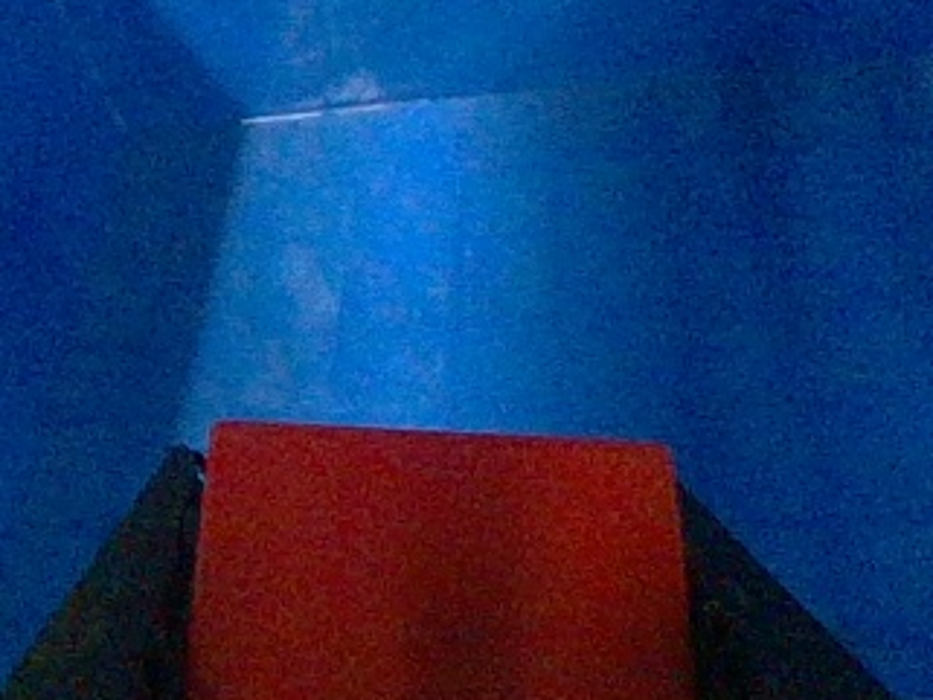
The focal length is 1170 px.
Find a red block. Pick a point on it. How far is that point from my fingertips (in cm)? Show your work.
Where the fingertips would meet: at (406, 495), depth ≈ 10.1 cm
Red block: at (443, 646), depth ≈ 7.7 cm
Forward = object depth - fingertip depth = 7.7 - 10.1 = -2.4 cm
Right of the fingertips ≈ 0.0 cm
Down from the fingertips ≈ 0.4 cm
Straight-line distance = sqrt(forward^2 + right^2 + down^2) = sqrt((-2.4)^2 + 0.0^2 + 0.4^2) = 2.4 cm
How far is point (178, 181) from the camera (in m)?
0.40
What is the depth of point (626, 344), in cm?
32.4
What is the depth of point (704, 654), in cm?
7.5
